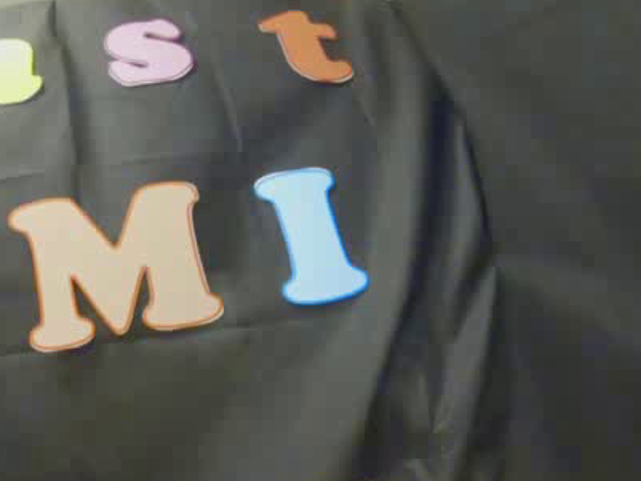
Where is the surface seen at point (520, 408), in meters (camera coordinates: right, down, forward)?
(0.446, 0.347, 1.001)

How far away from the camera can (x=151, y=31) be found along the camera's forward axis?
1.198 m

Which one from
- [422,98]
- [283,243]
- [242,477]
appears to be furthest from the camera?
[422,98]

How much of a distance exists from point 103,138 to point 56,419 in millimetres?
682

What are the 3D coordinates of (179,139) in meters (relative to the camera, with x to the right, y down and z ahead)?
(-0.280, -0.254, 1.089)

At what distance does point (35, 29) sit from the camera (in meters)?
1.115

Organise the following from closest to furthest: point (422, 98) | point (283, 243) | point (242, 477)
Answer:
point (242, 477), point (283, 243), point (422, 98)

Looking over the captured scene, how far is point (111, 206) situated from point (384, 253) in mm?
554

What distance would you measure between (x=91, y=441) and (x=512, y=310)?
0.911 m

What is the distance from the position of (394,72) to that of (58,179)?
33.46 inches

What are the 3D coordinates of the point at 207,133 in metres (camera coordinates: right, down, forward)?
(-0.225, -0.271, 1.113)

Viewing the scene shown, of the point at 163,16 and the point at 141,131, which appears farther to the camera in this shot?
the point at 163,16

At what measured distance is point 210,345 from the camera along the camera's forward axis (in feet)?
3.090

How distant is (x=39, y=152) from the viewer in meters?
0.980

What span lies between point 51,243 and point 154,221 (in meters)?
0.209

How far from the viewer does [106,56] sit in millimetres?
1137

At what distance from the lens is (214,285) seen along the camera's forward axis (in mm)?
991

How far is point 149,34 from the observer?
119.7cm

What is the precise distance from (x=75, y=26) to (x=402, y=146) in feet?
2.775

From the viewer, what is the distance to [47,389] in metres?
0.824

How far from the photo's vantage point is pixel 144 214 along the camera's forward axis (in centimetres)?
100.5

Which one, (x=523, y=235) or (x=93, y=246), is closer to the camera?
(x=93, y=246)
